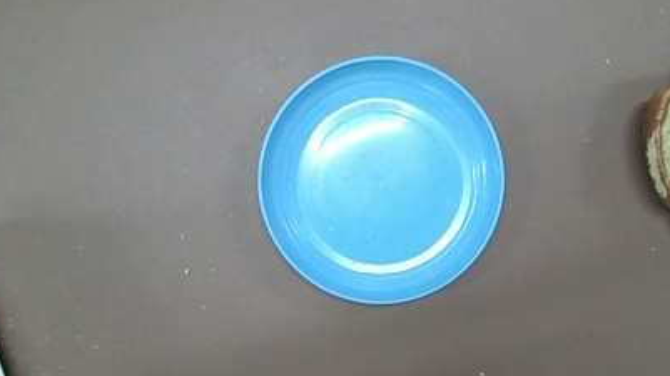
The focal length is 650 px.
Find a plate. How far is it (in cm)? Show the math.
Location: (380, 157)
Edge pixels: (381, 57), (381, 303)
Apparent size = 303 - 57 = 246 px
Physical size ≈ 19.8 cm
Depth = focal length · physical size / apparent size = 650 · 19.8 / 246 = 52.3 cm
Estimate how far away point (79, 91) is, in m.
0.53
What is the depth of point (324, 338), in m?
0.56
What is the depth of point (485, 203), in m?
0.53
